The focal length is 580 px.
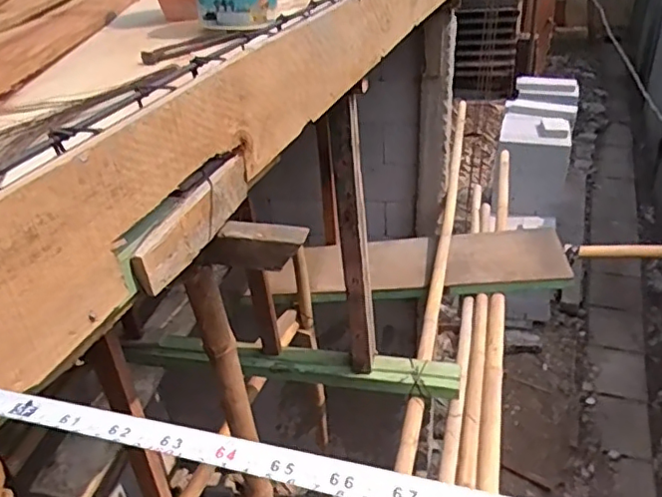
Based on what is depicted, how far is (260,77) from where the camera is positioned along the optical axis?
2.893 feet

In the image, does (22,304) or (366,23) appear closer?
(22,304)

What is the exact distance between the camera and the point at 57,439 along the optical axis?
6.290 feet

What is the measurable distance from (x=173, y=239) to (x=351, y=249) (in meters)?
1.051

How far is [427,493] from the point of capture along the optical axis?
224mm

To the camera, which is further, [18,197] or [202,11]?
[202,11]

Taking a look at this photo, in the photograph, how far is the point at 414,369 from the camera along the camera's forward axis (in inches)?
75.83

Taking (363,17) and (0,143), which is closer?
(0,143)

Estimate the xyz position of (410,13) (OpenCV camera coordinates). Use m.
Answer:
(0.242, -0.719, 1.767)

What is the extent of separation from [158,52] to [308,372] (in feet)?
4.122

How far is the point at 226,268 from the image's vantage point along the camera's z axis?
86.4cm

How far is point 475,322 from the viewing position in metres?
2.375

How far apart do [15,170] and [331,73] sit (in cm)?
69.9

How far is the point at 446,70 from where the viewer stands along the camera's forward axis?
9.185 ft

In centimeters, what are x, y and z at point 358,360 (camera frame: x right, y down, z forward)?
(9.1, 37.3, 191.3)

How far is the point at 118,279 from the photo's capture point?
1.967ft

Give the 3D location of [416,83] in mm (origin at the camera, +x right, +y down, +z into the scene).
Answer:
(420, -813, 2847)

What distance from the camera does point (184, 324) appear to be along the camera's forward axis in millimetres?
2466

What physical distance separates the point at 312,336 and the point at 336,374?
0.696m

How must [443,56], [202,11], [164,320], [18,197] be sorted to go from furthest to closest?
[443,56], [164,320], [202,11], [18,197]

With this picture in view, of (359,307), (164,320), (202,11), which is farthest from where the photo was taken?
(164,320)

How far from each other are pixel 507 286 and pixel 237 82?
1.949 m

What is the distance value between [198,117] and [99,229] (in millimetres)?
222
